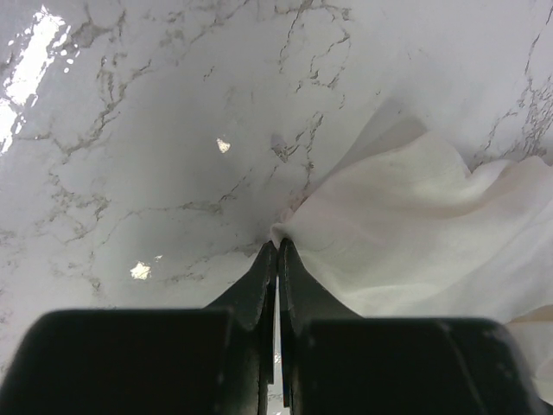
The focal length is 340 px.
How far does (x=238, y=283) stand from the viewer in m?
0.097

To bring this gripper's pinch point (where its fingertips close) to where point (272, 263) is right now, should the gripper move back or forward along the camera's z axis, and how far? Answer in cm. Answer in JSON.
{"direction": "back", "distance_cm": 3.2}

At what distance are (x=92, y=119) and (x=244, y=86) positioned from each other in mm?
50

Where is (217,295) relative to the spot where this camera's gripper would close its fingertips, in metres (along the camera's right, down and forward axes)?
(-0.028, 0.021, 0.005)

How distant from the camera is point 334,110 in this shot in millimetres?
135

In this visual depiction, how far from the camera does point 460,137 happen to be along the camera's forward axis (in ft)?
0.553

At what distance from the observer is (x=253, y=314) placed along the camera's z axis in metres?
0.074

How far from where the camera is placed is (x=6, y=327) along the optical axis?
12.3 centimetres

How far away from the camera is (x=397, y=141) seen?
15.5 cm

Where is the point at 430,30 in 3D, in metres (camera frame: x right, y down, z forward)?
(0.061, -0.072, 0.136)

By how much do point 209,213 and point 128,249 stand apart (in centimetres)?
3.3

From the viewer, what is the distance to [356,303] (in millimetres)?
172

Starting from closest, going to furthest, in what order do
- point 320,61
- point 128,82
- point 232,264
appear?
point 128,82 → point 320,61 → point 232,264

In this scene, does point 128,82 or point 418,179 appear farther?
point 418,179

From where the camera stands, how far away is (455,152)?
0.157 m

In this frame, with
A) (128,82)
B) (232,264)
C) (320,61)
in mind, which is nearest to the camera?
(128,82)

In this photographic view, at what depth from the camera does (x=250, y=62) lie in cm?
11.5

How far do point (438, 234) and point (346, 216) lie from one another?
0.045 m

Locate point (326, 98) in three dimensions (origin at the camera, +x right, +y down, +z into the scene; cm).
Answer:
(1.7, -4.3, 13.2)

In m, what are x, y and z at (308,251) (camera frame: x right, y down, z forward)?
(0.013, 0.019, 0.155)

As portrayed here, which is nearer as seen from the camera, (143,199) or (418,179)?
(143,199)

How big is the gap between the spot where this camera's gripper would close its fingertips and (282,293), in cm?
6.0

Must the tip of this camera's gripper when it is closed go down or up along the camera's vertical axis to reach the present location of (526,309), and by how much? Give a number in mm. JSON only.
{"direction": "down", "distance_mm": 54}

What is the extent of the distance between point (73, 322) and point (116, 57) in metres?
0.091

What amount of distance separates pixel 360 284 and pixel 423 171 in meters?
0.061

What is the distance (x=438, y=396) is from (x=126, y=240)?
0.121m

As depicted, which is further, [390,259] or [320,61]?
[390,259]
